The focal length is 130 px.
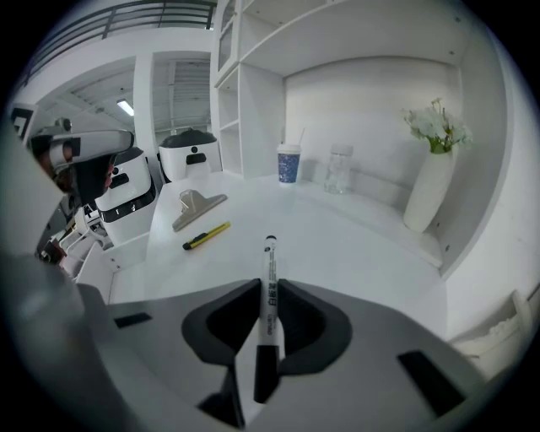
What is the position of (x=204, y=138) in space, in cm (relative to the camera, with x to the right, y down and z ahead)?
(-57.8, -66.7, 90.6)

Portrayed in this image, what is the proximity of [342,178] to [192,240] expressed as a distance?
0.399 meters

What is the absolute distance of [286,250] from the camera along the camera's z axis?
193 millimetres

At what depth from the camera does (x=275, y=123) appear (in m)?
0.525

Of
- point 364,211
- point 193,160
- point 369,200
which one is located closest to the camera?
point 364,211

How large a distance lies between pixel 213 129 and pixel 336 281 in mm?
1922

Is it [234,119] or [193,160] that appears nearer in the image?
[234,119]

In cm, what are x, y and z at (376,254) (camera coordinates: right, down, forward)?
(17.7, 6.4, 17.5)

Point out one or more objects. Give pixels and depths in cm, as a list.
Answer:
- clip (199,206): 28.4 cm
- marker (270,270): 11.0 cm

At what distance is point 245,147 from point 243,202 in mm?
297

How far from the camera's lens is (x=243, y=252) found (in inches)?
7.36

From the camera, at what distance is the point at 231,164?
744mm

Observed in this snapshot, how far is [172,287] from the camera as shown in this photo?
0.127 metres

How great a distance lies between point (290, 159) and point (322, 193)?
159 mm

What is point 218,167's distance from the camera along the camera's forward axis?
43.12 inches

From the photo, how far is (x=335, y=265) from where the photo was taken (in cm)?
16.4

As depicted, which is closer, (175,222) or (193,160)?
(175,222)

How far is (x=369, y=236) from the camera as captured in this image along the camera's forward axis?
8.44 inches
